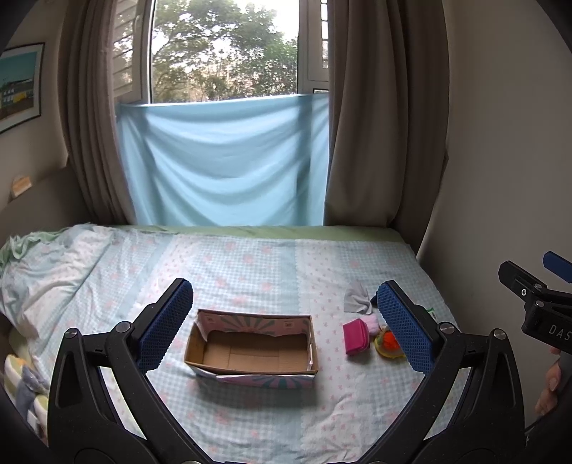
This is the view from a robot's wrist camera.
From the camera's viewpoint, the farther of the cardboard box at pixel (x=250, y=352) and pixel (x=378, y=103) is pixel (x=378, y=103).
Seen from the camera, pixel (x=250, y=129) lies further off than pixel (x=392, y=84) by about 0.363 m.
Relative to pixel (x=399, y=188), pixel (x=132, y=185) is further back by 0.198 m.
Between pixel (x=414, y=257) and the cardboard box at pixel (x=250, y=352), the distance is 0.767 m.
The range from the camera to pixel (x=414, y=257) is 0.848 m.
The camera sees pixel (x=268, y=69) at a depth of 0.920 m.
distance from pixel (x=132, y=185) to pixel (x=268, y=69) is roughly 1.070 m
